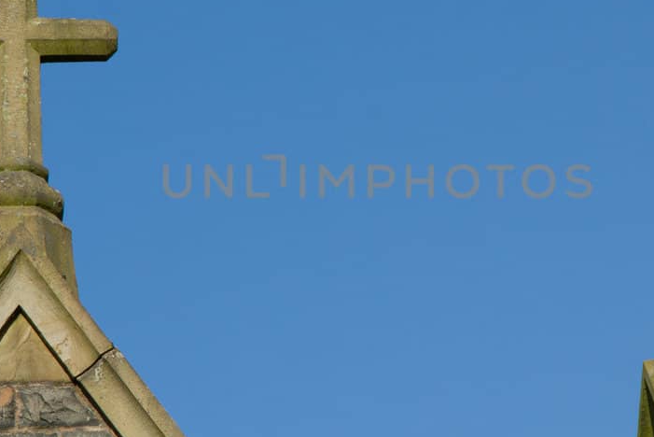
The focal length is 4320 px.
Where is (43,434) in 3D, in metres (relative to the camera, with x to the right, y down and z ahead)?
(-0.94, 0.71, 14.26)

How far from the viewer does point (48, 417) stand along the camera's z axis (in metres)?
14.3

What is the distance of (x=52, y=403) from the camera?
14.4 meters

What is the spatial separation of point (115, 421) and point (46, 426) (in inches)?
9.7

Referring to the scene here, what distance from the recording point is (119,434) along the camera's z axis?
14203 mm

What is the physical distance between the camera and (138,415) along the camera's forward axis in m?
14.2

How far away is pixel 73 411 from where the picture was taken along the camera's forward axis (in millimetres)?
14329

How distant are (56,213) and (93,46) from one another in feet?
3.19

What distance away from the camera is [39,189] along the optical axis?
15.7 meters

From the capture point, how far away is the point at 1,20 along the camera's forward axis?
54.3 ft

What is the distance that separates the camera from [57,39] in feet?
54.1

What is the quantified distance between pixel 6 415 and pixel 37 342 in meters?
0.35

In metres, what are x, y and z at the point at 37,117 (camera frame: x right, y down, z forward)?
(-1.09, -0.38, 16.21)

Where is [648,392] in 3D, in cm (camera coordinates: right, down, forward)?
(144, 78, 1932)

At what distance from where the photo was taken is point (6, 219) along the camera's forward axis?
15.3 meters

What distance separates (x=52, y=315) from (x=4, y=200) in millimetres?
1035

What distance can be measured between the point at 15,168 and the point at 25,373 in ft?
5.18
